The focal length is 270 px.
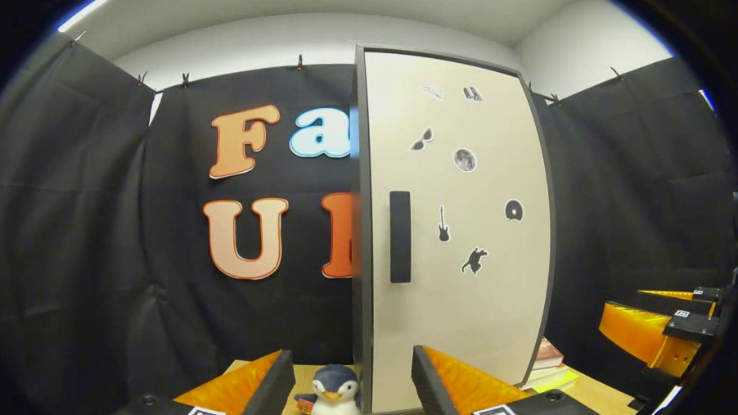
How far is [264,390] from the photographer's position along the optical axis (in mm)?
82

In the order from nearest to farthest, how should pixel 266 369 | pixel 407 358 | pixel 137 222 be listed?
pixel 266 369 < pixel 407 358 < pixel 137 222

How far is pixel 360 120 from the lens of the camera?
396mm

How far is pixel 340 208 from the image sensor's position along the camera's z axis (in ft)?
2.729

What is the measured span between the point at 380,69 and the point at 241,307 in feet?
2.969

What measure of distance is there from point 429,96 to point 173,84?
121.2 cm

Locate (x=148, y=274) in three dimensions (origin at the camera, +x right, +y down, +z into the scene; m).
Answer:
(-0.807, 0.255, 0.677)

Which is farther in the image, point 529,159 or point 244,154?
point 244,154

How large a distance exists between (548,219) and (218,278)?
993 millimetres

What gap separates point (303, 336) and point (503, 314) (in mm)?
683

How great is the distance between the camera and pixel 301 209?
0.839 metres

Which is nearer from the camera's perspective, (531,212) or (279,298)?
(531,212)

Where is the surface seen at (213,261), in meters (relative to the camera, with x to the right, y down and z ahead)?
(-0.553, 0.207, 0.792)

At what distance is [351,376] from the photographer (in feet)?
1.384

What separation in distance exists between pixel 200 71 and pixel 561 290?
1.997 m

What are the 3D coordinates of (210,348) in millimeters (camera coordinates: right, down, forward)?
(-627, 622, 755)

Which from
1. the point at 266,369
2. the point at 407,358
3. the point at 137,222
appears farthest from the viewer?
the point at 137,222

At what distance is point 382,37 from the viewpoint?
1.133 metres

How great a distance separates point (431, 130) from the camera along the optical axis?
40.1 cm

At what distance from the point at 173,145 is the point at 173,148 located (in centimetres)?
1.8

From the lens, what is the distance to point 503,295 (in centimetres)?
37.8

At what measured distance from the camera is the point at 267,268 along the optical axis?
804 millimetres
